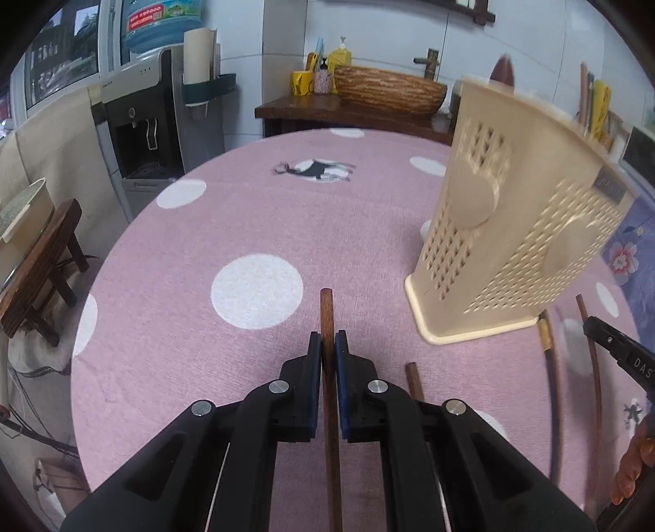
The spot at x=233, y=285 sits 7.2 in from the camera.
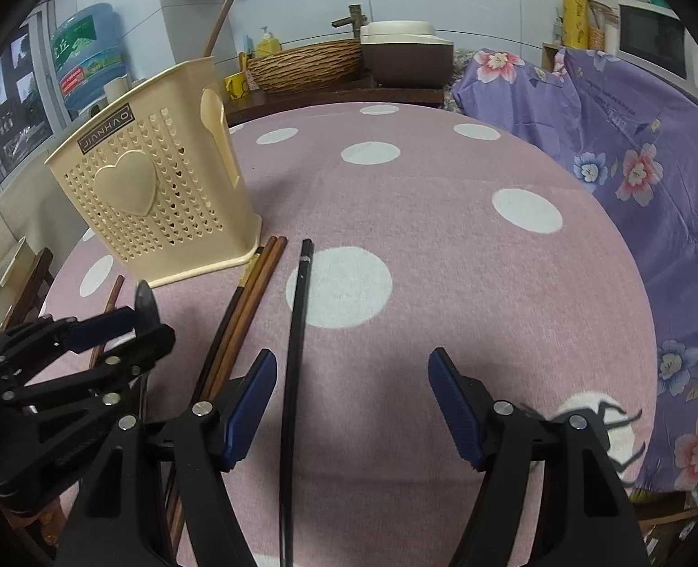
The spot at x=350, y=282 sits 7.3 in from the camera.
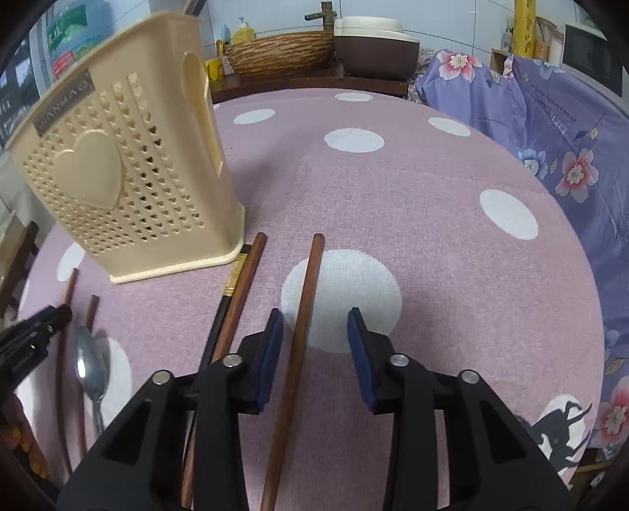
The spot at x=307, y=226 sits 7.0 in from the camera.
